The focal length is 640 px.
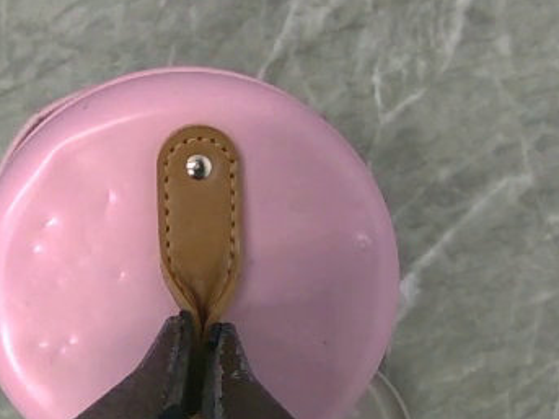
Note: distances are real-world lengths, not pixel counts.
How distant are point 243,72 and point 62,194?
0.725 feet

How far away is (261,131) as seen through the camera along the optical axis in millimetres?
148

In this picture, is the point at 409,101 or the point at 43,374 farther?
the point at 409,101

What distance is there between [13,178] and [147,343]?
4.9cm

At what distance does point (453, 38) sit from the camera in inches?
14.08

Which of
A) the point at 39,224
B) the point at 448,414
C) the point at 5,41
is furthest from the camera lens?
the point at 448,414

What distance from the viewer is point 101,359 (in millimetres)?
149

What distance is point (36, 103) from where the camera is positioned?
0.343 m

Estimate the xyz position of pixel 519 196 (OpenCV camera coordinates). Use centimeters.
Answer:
(13.3, -0.7, 36.7)

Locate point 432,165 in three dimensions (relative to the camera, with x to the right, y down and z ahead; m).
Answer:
(0.084, -0.024, 0.362)

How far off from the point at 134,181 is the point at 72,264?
0.080 feet

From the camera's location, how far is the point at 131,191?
0.144 m

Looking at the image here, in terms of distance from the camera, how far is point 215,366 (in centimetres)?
11.0

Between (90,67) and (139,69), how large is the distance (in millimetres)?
26

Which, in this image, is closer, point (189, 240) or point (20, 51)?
point (189, 240)

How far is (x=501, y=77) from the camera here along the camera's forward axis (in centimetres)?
36.1

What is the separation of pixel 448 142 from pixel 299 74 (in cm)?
9.1

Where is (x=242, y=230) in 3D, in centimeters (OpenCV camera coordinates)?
(-0.9, 0.5, 14.9)

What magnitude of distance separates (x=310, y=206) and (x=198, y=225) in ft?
0.090

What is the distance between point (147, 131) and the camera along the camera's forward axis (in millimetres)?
144

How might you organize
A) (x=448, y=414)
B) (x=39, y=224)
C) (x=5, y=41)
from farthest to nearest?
1. (x=448, y=414)
2. (x=5, y=41)
3. (x=39, y=224)

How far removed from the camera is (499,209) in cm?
36.7
